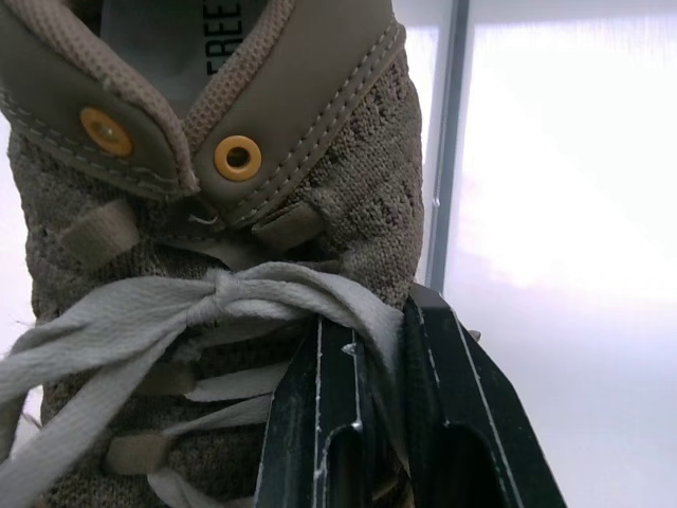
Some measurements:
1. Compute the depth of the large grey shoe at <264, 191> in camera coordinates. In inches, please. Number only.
3.1
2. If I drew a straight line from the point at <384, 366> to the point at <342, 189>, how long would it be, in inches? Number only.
1.4
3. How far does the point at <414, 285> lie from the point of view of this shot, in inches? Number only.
3.7
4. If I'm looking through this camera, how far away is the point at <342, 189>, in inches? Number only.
3.2
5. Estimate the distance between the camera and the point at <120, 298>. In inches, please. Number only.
3.0
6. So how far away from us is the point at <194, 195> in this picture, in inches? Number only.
3.1
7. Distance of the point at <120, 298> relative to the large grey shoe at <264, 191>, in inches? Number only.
1.3
